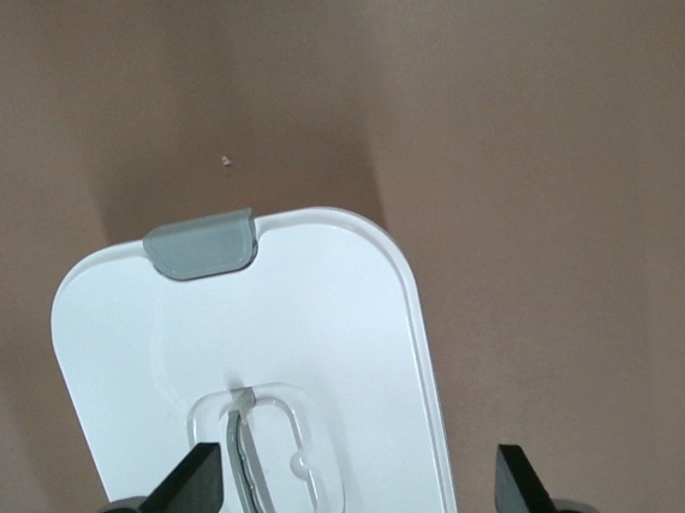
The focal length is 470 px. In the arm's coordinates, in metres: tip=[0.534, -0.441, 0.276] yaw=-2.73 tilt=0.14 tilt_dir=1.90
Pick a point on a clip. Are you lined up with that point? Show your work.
Clip: at (201, 244)
Where the gripper would land: (373, 349)
Error right in the image ≈ -0.097 m
Error up in the image ≈ 0.066 m
Image right, in the arm's axes = (cos(yaw), sin(yaw)) = (cos(-2.73), sin(-2.73)) = (-0.916, -0.400)
Image up, in the arm's axes = (-sin(yaw), cos(yaw)) = (0.400, -0.916)
Move = error right × image right + error up × image up = -0.097 × (-0.916, -0.400) + 0.066 × (0.400, -0.916) = (0.115, -0.022) m
New position = tip + move = (0.534, -0.441) + (0.115, -0.022) = (0.649, -0.463) m
Length of the move = √(0.115² + (-0.022)²) = 0.117 m
Lined up (within 0.02 m)? 0.117 ≥ 0.02, so no
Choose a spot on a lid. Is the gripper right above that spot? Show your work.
Lid: at (338, 312)
Where the gripper would land: (373, 349)
Error right in the image ≈ -0.020 m
Error up in the image ≈ 0.024 m
Image right, in the arm's axes = (cos(yaw), sin(yaw)) = (cos(-2.73), sin(-2.73)) = (-0.916, -0.400)
Image up, in the arm's axes = (-sin(yaw), cos(yaw)) = (0.400, -0.916)
Move = error right × image right + error up × image up = -0.020 × (-0.916, -0.400) + 0.024 × (0.400, -0.916) = (0.028, -0.014) m
New position = tip + move = (0.534, -0.441) + (0.028, -0.014) = (0.562, -0.455) m
Length of the move = √(0.028² + (-0.014)²) = 0.031 m
Lined up (within 0.02 m)? 0.031 ≥ 0.02, so no
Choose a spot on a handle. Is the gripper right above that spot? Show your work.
Handle: at (255, 487)
Where the gripper would land: (373, 349)
Error right in the image ≈ -0.079 m
Error up in the image ≈ -0.091 m
Image right, in the arm's axes = (cos(yaw), sin(yaw)) = (cos(-2.73), sin(-2.73)) = (-0.916, -0.400)
Image up, in the arm's axes = (-sin(yaw), cos(yaw)) = (0.400, -0.916)
Move = error right × image right + error up × image up = -0.079 × (-0.916, -0.400) + (-0.091) × (0.400, -0.916) = (0.036, 0.115) m
New position = tip + move = (0.534, -0.441) + (0.036, 0.115) = (0.570, -0.326) m
Length of the move = √(0.036² + 0.115²) = 0.121 m
Lined up (within 0.02 m)? 0.121 ≥ 0.02, so no
